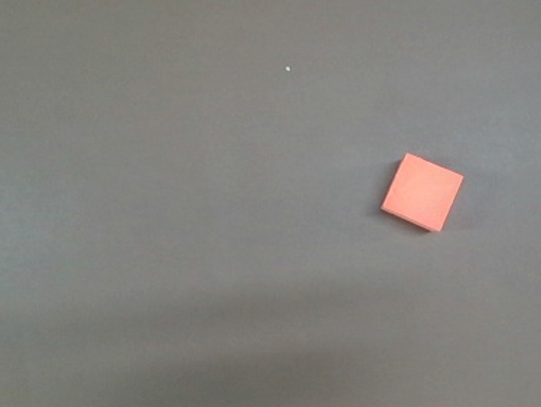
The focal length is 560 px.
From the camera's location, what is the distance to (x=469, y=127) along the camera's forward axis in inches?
23.22

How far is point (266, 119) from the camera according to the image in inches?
24.70

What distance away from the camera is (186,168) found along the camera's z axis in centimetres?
64.0

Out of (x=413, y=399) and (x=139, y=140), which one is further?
(x=139, y=140)

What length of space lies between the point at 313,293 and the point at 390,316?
88 mm

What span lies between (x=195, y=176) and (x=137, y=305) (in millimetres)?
158

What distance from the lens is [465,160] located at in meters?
0.589

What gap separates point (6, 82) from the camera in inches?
26.69

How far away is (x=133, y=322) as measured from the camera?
0.644 metres

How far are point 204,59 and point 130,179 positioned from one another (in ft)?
0.512

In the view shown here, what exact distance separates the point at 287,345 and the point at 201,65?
32.4 cm

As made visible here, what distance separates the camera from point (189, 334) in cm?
63.3

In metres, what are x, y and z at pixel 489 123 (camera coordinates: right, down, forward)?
(0.238, -0.088, 0.586)

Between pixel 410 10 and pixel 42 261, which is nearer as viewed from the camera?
pixel 410 10

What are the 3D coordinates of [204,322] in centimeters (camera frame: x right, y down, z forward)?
(-7.2, 13.3, 63.1)

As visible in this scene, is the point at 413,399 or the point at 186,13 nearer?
the point at 413,399

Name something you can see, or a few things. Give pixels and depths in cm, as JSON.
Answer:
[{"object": "bare brown table", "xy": [170, 173], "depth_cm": 64.3}, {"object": "small orange foam cube", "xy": [423, 192], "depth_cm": 53.9}]

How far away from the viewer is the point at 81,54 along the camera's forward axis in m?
0.664
